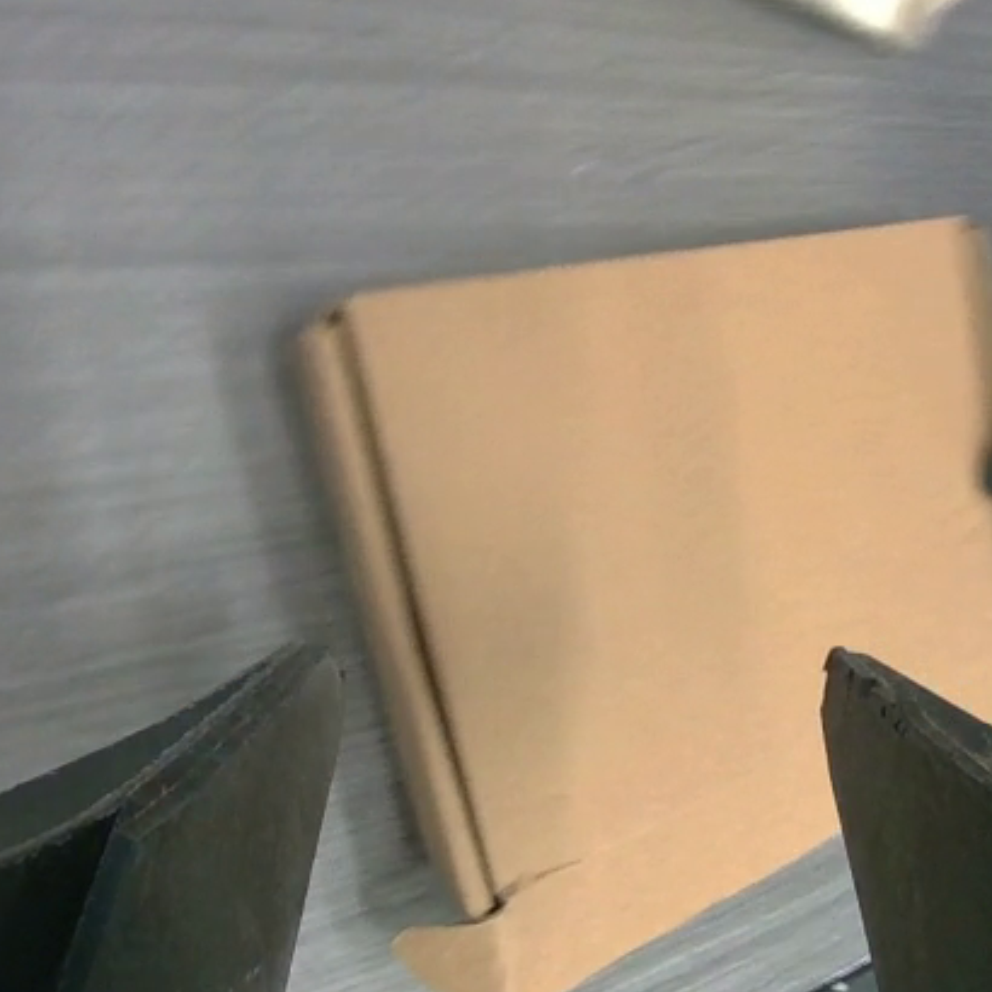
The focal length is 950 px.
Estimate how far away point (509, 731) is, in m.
0.205
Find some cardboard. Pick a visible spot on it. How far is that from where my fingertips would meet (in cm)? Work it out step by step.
Where the fingertips would meet: at (580, 670), depth ≈ 14.9 cm
Cardboard: at (644, 482), depth ≈ 22.3 cm
Ahead = object depth - fingertip depth = 22.3 - 14.9 = 7.4 cm
Right of the fingertips ≈ 1.3 cm
Down from the fingertips ≈ -3.5 cm
Distance = √(ahead² + right² + down²) = √(7.4² + 1.3² + (-3.5)²) = 8.3 cm
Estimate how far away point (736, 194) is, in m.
0.276
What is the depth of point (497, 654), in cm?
20.4
